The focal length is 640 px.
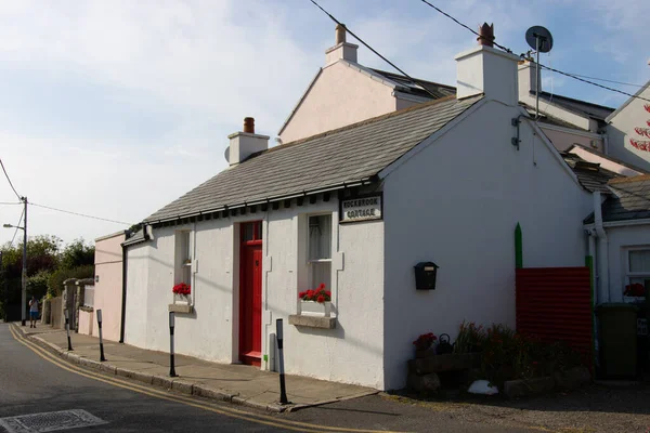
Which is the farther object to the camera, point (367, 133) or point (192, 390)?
point (367, 133)

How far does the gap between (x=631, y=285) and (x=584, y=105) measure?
53.8ft

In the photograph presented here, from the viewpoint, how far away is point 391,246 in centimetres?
967

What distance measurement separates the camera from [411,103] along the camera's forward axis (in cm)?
2189

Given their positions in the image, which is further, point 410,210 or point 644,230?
point 644,230

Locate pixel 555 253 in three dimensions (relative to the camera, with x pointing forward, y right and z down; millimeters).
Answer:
(12305, 4448, 722)

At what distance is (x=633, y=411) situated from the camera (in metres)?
8.14

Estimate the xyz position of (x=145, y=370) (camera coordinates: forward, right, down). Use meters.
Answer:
(12.18, -3.43, 2.95)

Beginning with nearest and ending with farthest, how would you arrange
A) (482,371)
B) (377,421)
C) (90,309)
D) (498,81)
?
(377,421) → (482,371) → (498,81) → (90,309)

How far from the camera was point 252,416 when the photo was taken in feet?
27.4

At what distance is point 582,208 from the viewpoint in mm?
12969

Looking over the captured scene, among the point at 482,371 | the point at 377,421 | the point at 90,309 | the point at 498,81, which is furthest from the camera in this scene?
the point at 90,309

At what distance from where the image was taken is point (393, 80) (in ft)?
75.6

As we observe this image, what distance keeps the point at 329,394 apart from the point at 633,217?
6.87 metres

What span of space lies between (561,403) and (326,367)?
3662mm

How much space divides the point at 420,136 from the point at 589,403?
4.71 meters

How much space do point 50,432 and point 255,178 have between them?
7946 mm

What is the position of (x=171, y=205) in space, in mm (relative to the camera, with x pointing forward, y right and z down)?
(16734, -4028, -299)

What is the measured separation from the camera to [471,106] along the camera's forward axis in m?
10.9

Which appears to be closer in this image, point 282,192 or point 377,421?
point 377,421

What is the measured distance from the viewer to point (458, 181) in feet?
35.1

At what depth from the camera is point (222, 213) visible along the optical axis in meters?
13.7

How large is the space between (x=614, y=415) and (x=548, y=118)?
1622cm
